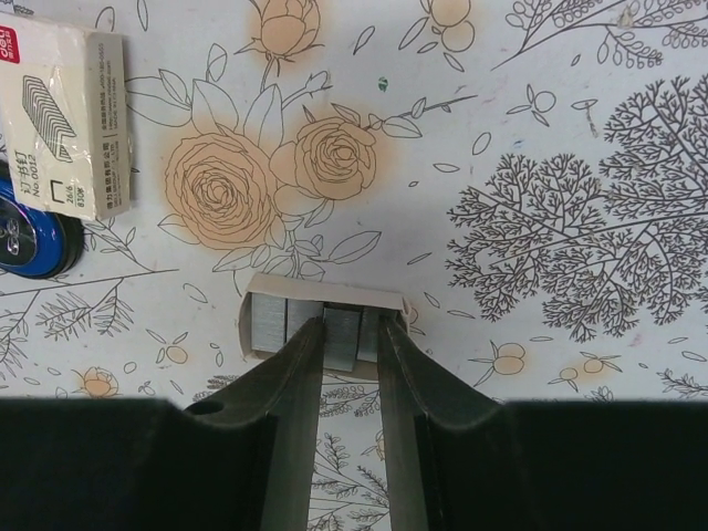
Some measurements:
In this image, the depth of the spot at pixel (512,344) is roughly 159 mm.
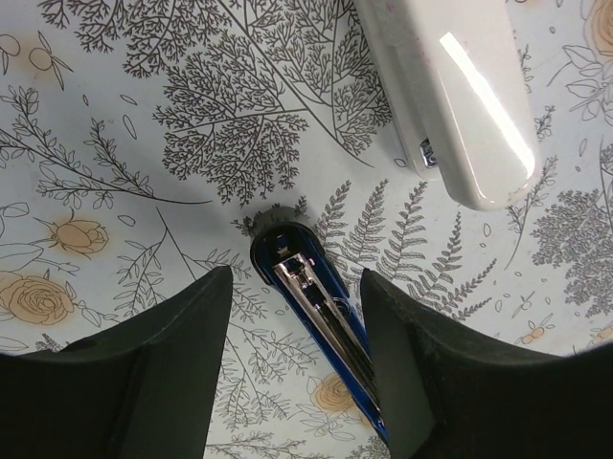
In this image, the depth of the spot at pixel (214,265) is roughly 174 mm.
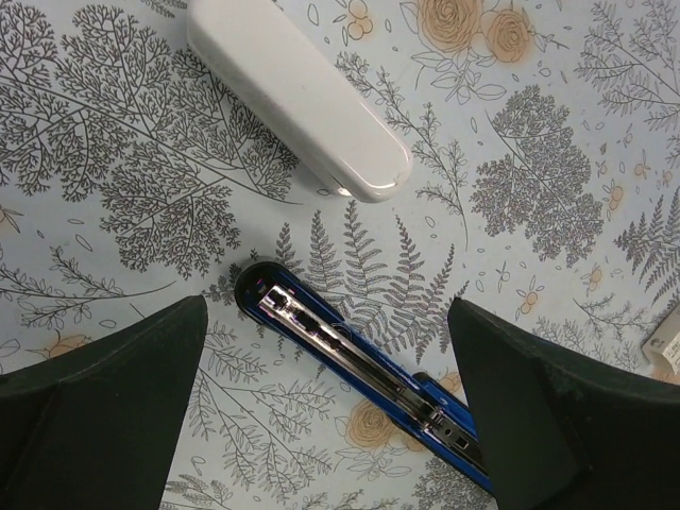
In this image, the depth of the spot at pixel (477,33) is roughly 221 mm.
